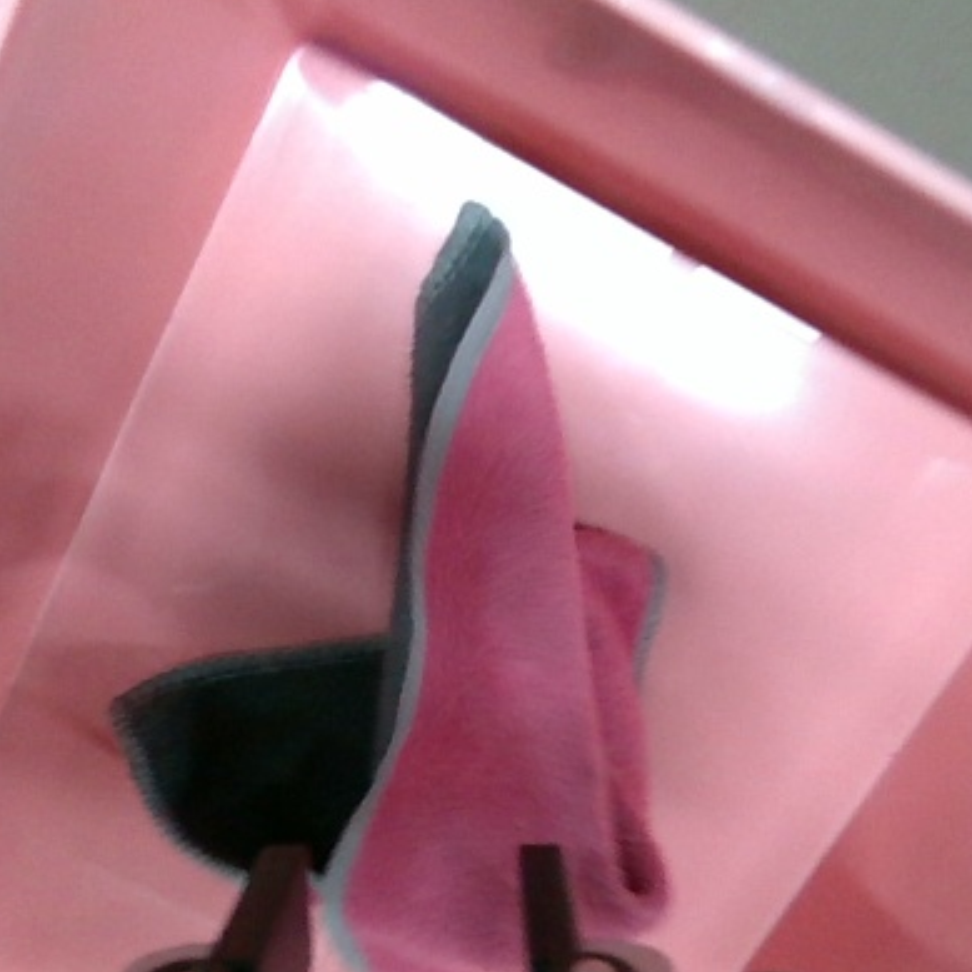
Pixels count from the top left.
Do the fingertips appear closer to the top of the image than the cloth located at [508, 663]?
no

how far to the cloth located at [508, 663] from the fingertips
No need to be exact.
50 mm

